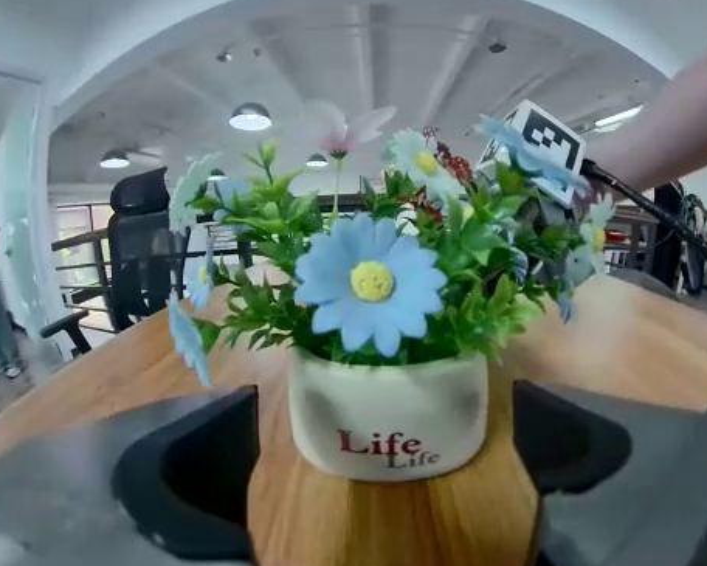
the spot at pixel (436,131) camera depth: 5162 millimetres
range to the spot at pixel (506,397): 156 millimetres
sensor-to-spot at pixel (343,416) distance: 116 millimetres
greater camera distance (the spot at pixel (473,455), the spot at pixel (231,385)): the spot at pixel (231,385)
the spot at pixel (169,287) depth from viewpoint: 856 millimetres
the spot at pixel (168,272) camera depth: 848 millimetres
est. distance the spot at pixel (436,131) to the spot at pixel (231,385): 6814 millimetres
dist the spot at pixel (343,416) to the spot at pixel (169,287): 1055 millimetres
